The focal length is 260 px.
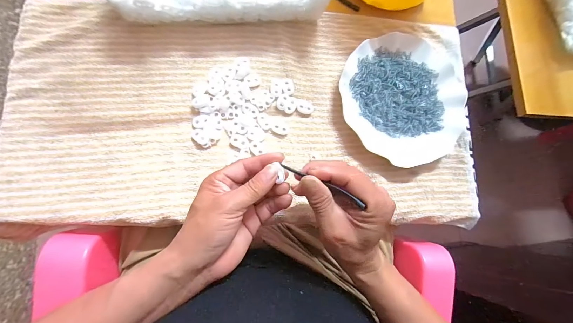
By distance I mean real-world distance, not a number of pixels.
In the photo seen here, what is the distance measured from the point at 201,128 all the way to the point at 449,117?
1.114 ft

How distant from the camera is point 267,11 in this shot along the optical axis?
1.083 ft

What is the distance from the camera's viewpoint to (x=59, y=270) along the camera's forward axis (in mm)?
274

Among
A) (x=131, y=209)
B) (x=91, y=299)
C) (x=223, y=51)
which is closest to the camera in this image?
(x=91, y=299)

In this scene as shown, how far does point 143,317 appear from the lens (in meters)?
0.24

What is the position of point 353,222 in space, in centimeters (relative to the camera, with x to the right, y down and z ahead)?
(6.3, 5.7, 24.5)

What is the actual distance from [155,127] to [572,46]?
65.2 centimetres

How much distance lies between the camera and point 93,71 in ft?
1.03

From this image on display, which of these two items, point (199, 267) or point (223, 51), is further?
point (223, 51)

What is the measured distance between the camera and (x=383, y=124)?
35.8 centimetres

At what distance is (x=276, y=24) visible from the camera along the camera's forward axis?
364 millimetres

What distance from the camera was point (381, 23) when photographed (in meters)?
0.39

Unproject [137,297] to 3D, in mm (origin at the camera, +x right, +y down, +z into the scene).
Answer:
(-133, 121, 232)

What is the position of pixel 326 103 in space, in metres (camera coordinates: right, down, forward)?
(0.055, -0.079, 0.358)

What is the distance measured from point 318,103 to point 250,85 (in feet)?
0.31

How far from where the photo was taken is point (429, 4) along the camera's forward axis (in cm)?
41.9

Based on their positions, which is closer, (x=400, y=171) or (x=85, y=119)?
(x=85, y=119)

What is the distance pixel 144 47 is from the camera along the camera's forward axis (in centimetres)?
32.9

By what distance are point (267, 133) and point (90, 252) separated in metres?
0.24

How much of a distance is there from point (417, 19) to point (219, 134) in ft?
1.20

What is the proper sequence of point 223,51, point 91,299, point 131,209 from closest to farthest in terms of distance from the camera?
point 91,299
point 131,209
point 223,51

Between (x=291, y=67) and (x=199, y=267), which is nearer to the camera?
(x=199, y=267)

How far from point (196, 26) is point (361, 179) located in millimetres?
296
